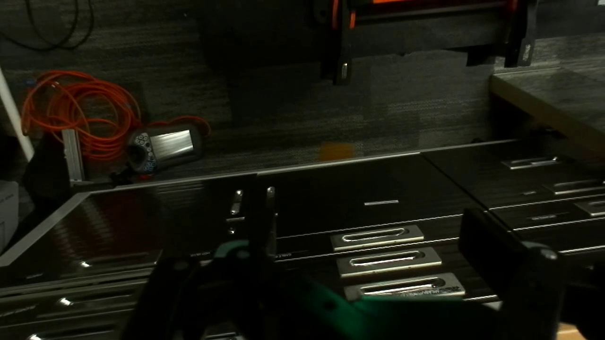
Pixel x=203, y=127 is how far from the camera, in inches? Somewhere near 52.3 in.
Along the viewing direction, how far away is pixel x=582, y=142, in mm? Roughly 995 mm.
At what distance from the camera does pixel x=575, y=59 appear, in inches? I'd say 53.6 in.
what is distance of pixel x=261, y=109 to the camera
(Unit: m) 1.318 m or so.
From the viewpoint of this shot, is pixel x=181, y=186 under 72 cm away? no
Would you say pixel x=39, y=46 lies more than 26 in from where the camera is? yes
